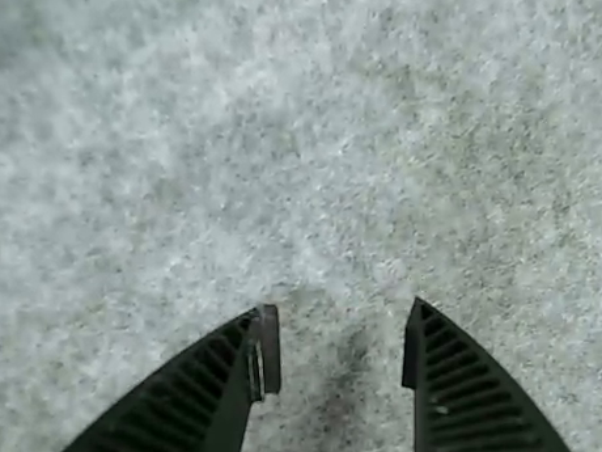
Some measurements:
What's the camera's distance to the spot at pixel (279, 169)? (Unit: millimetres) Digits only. 130
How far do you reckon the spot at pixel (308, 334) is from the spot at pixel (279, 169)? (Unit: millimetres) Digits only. 40
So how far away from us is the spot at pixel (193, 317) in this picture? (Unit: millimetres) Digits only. 131
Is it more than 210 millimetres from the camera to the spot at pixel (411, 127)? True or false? false
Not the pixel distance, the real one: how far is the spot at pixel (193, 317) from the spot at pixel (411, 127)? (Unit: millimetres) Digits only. 66
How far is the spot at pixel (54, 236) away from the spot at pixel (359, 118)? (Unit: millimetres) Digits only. 69
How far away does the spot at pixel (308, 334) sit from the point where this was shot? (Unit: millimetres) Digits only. 140
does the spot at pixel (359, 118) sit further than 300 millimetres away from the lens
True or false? false
